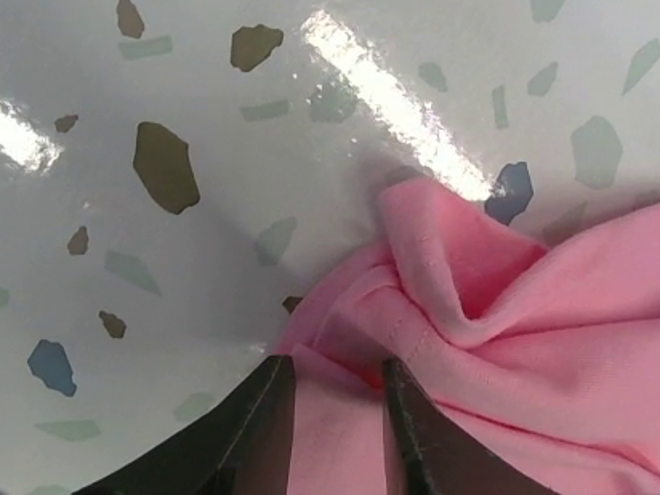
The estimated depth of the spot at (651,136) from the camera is sixteen centimetres.
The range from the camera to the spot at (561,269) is fifteen centimetres.
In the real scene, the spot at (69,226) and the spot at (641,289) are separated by fourteen centimetres, point to point.
